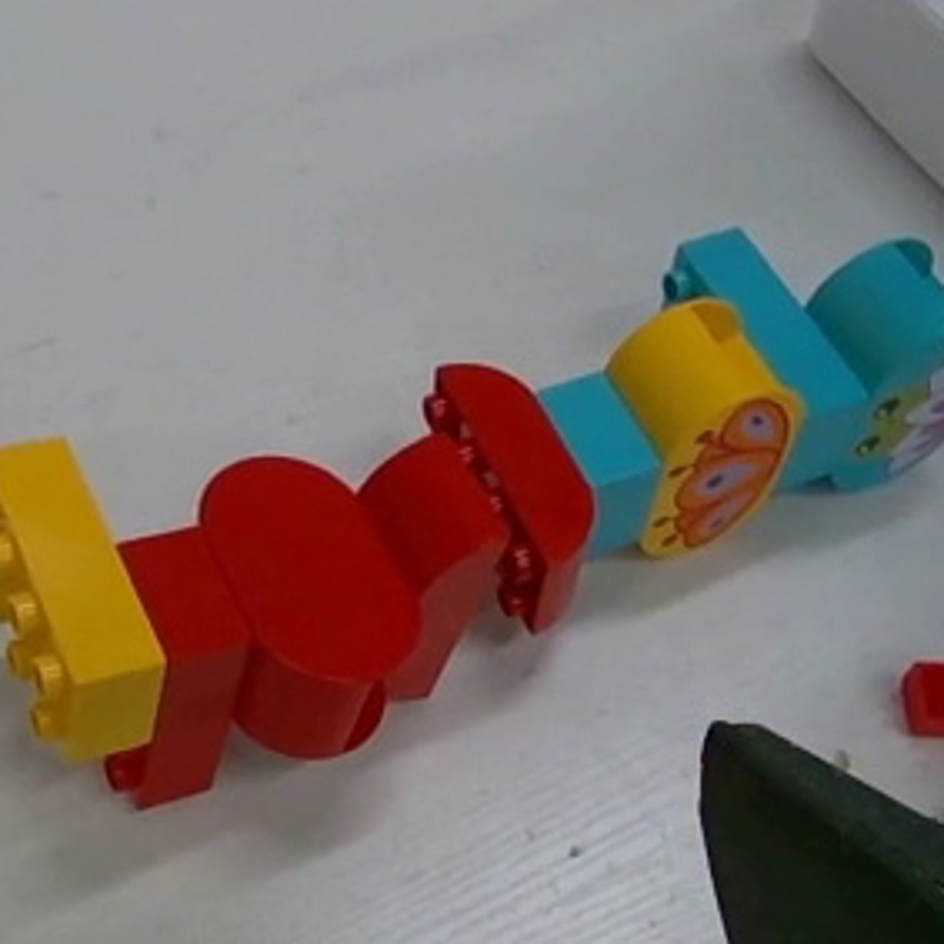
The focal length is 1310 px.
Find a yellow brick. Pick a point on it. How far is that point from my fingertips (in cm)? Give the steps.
Where the fingertips would meet: at (301, 751), depth ~ 14.9 cm
Yellow brick: at (88, 648), depth ~ 25.5 cm
Forward = object depth - fingertip depth = 25.5 - 14.9 = 10.6 cm
Right of the fingertips ~ -4.6 cm
Down from the fingertips ~ -0.9 cm
Total distance = sqrt(forward**2 + right**2 + down**2) = sqrt(10.6**2 + (-4.6)**2 + (-0.9)**2) = 11.6 cm
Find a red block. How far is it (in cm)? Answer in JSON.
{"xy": [198, 625], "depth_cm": 26.6}
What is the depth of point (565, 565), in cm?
29.8
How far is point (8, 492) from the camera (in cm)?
27.5
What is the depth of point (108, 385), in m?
0.381
